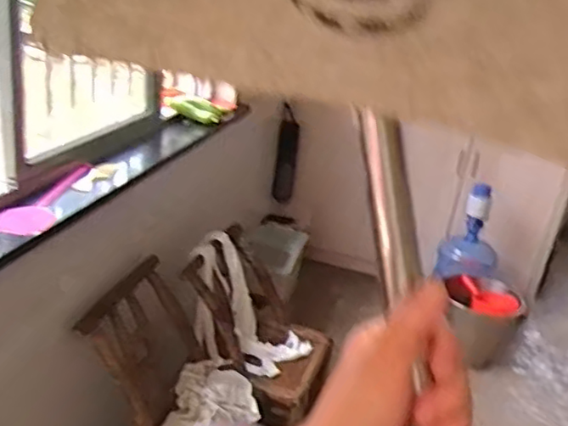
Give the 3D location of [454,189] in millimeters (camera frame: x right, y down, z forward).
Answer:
(709, -96, 2733)

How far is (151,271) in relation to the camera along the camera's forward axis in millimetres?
1626

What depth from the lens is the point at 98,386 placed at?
1407 millimetres

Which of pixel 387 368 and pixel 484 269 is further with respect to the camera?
pixel 484 269

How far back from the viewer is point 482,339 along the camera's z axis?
244.5 cm

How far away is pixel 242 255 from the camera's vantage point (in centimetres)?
199.5

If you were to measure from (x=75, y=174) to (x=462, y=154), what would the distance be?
69.49 inches

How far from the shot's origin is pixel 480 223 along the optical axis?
2.69 metres

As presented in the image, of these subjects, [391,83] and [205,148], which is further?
[205,148]

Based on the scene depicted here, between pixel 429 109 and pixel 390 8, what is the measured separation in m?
0.05

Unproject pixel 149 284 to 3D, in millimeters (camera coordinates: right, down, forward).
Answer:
(-354, 188, 1622)

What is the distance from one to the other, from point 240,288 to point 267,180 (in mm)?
855

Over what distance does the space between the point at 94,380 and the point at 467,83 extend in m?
1.31

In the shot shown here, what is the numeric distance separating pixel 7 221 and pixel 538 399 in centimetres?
203.0

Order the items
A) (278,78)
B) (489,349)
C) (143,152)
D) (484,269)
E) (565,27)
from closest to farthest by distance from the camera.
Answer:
(565,27) → (278,78) → (143,152) → (489,349) → (484,269)

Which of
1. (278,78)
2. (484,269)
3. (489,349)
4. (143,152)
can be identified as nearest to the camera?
(278,78)

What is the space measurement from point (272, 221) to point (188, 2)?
8.324ft

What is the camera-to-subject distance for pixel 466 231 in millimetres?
2770

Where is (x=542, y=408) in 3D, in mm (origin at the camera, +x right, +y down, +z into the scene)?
(934, 715, 2377)

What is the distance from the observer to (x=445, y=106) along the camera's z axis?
293 mm

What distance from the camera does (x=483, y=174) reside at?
2.75 meters

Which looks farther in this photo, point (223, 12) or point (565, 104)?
point (223, 12)

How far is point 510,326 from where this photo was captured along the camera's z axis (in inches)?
97.16
